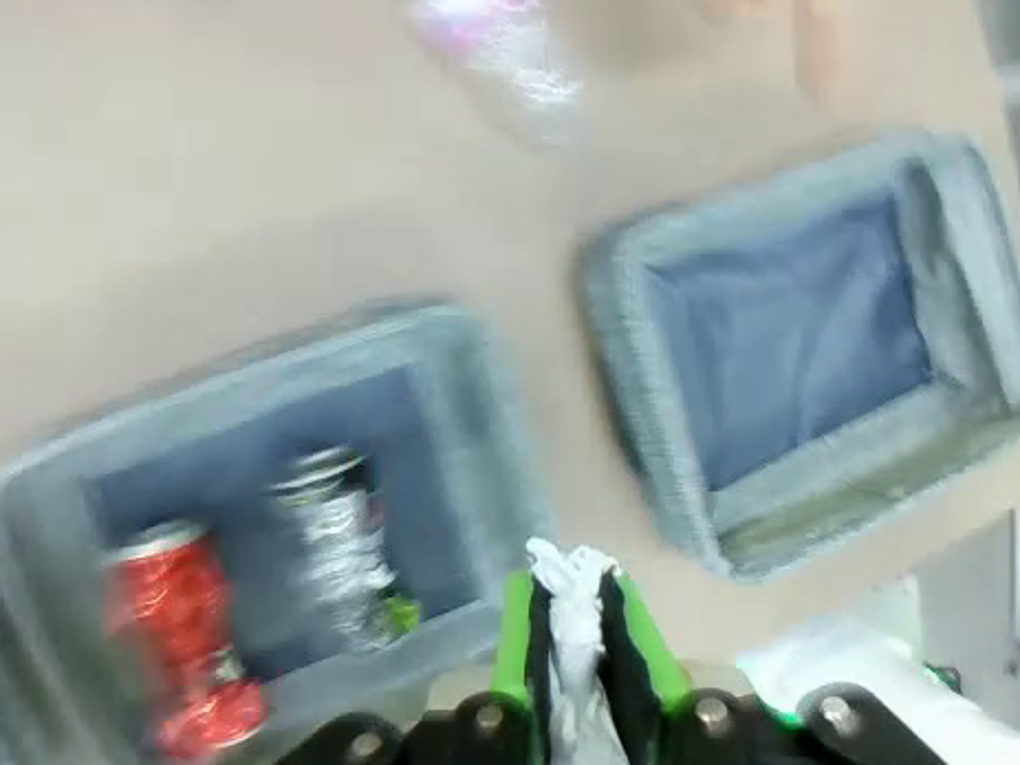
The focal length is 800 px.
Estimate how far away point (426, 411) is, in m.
0.459
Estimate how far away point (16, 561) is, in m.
0.364
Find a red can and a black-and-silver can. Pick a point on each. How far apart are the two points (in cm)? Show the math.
Red can: pixel (168, 580), depth ≈ 39.3 cm
Black-and-silver can: pixel (327, 492), depth ≈ 40.7 cm
Difference across the image ≈ 10.1 cm
Depth difference = 40.7 - 39.3 = 1.4 cm
Distance = √(difference across the image² + depth difference²) = √(10.1² + 1.4²) = 10.2 cm
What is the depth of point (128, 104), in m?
0.397
